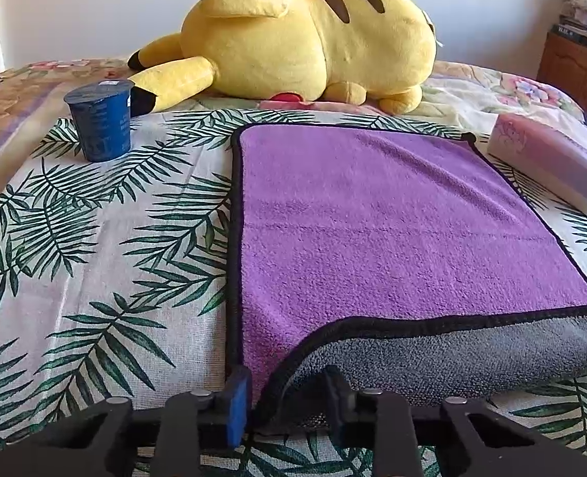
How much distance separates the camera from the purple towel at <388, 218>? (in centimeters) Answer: Roughly 27.1 centimeters
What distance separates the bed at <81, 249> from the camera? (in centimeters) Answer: Roughly 22.5 centimeters
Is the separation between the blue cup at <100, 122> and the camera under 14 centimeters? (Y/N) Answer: N
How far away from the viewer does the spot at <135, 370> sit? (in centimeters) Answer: Roughly 15.7 centimeters
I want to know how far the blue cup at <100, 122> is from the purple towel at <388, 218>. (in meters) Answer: Roughly 0.253 meters
